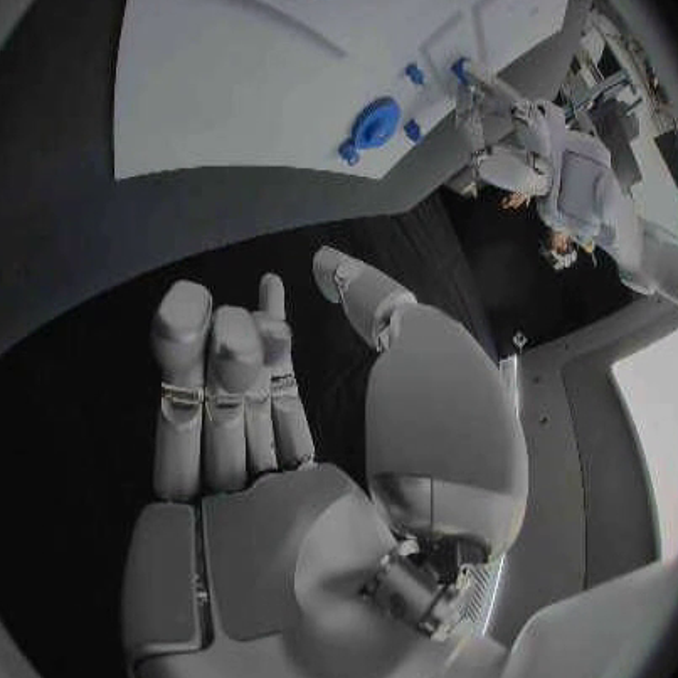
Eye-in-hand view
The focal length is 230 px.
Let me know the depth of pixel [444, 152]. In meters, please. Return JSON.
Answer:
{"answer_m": 0.44}
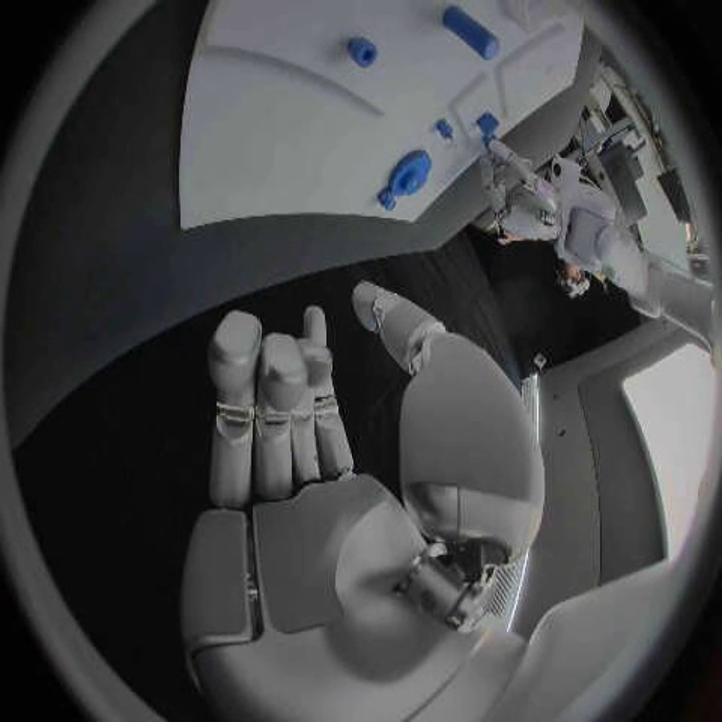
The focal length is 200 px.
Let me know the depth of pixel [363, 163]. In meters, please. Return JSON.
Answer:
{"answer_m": 0.17}
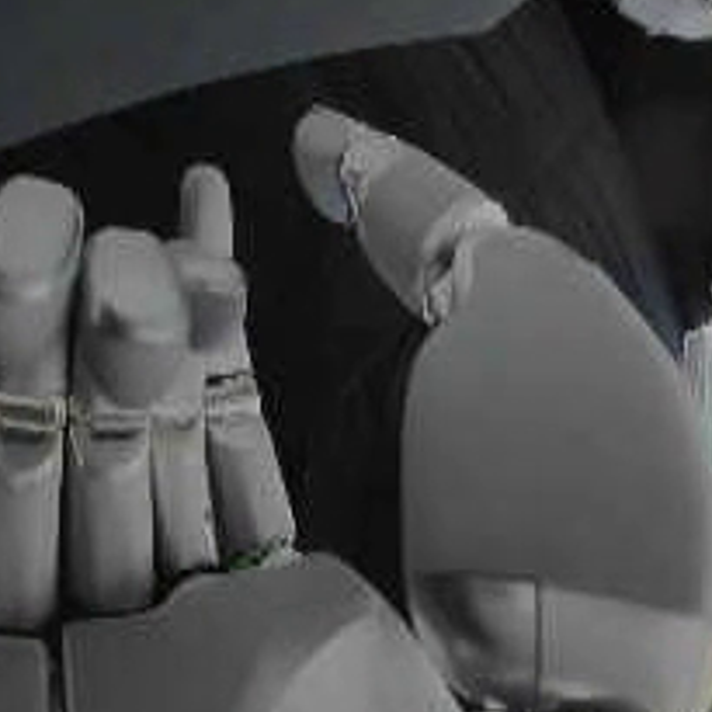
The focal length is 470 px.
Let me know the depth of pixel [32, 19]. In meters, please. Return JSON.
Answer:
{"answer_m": 0.15}
